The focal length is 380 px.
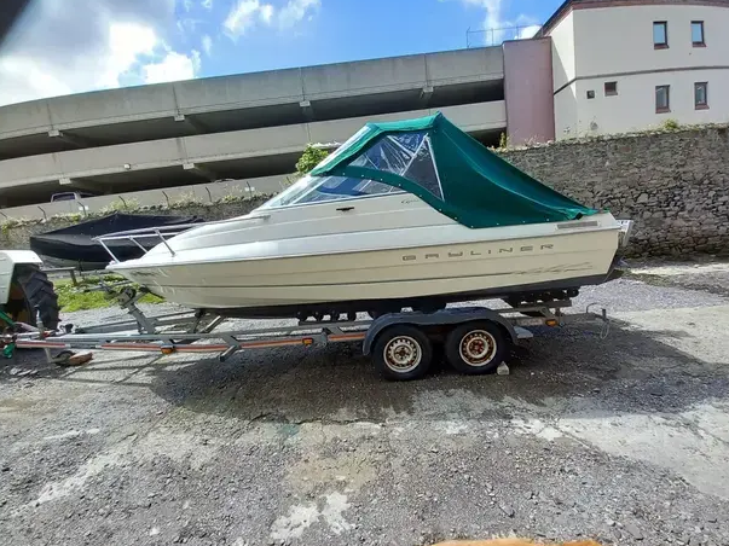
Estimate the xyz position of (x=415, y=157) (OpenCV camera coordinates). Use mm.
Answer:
(462, -1049, 3466)

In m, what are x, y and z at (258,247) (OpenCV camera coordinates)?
(-0.96, -0.24, 3.46)

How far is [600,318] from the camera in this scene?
3610 millimetres

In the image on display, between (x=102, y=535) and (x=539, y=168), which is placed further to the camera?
(x=539, y=168)

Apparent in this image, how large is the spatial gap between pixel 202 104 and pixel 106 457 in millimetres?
21486

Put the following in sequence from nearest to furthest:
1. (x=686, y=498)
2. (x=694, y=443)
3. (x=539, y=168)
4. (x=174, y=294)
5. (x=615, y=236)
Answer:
(x=686, y=498), (x=694, y=443), (x=615, y=236), (x=174, y=294), (x=539, y=168)

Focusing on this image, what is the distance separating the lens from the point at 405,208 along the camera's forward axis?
3.35 meters

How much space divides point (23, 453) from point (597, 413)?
4.17m

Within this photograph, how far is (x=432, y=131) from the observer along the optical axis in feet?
11.5

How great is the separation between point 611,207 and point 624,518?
34.1 ft

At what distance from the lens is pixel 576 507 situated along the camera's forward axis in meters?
1.92

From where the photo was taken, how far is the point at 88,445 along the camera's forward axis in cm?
285

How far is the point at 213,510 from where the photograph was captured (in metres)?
2.10

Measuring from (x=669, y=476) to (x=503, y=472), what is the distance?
88 cm

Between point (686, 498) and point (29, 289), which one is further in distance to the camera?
point (29, 289)

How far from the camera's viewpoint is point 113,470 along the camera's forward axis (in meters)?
2.53

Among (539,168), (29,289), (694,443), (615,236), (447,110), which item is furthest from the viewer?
(447,110)

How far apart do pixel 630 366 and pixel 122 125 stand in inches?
996

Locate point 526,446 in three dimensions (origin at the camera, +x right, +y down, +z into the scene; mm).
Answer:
(1033, 1104, 2423)

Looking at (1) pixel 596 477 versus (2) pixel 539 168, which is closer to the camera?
(1) pixel 596 477

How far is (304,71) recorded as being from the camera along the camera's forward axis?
799 inches

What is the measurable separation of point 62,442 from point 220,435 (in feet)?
4.02

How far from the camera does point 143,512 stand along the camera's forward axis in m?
2.13
